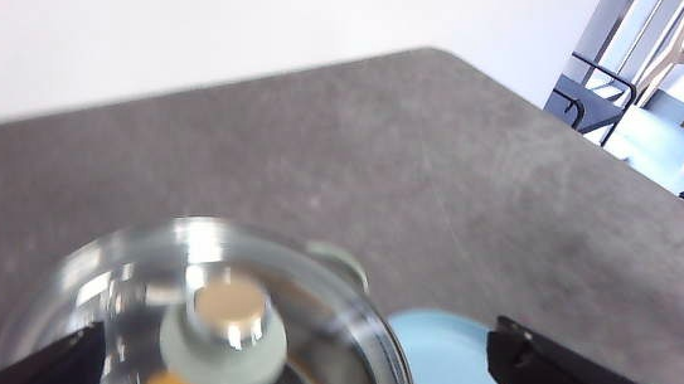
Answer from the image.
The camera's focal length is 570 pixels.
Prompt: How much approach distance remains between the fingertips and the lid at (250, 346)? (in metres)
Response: 0.15 metres

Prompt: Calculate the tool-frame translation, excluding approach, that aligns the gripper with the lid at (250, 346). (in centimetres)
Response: 3 centimetres left and 10 centimetres down

